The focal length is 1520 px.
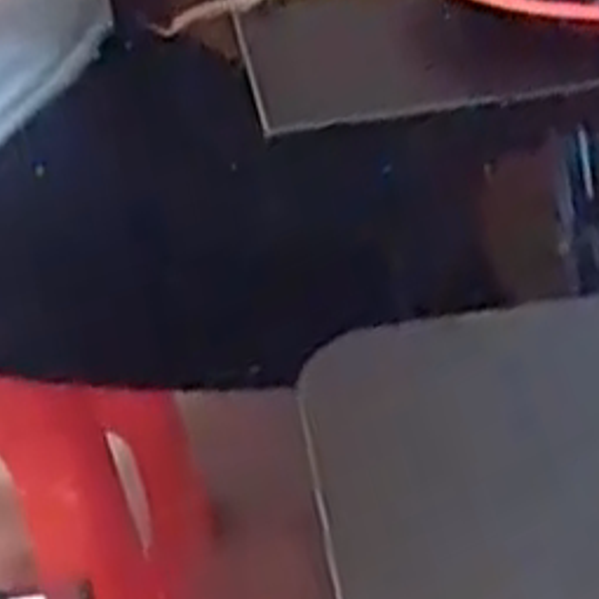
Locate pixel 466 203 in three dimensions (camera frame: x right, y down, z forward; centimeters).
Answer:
(8.0, -4.6, 72.7)

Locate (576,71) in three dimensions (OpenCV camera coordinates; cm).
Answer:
(12.0, -9.8, 65.5)

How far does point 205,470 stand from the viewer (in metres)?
1.711

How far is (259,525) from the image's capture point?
179.8 centimetres

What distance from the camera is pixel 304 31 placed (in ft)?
2.492

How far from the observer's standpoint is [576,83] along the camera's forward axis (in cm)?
66.0

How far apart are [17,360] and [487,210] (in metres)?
0.383

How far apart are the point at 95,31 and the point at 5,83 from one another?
0.066 meters

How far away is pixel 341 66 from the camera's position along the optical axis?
756mm

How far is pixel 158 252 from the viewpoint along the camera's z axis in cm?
89.6

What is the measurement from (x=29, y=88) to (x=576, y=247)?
0.401 m

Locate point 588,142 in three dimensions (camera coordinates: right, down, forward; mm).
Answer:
(136, -74, 717)

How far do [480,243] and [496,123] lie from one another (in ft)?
0.329

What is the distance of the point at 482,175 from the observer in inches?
27.83

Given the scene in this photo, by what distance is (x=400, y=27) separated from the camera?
0.759m

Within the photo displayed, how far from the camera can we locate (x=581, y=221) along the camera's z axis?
30.19 inches
